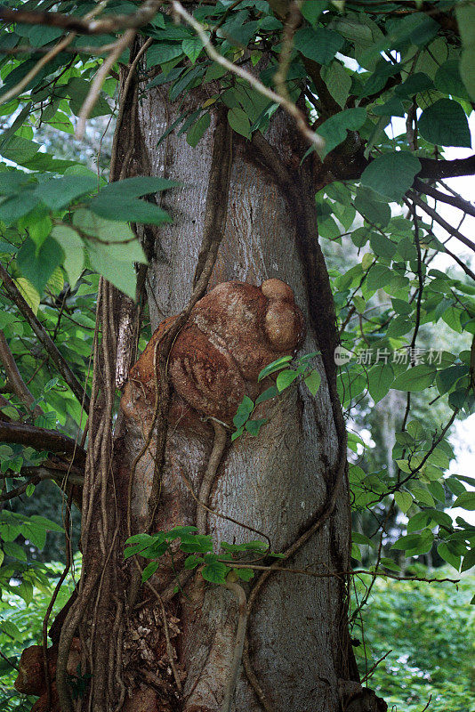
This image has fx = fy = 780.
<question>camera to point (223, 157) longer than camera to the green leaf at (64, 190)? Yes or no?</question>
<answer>yes</answer>
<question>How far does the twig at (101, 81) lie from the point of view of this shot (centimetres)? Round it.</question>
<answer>107</answer>
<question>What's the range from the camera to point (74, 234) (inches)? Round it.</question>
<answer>47</answer>
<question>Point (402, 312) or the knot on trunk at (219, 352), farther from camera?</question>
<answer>point (402, 312)</answer>
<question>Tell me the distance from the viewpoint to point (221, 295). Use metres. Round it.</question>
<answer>2.08</answer>
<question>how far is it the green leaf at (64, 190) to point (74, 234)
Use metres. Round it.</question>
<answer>0.08</answer>
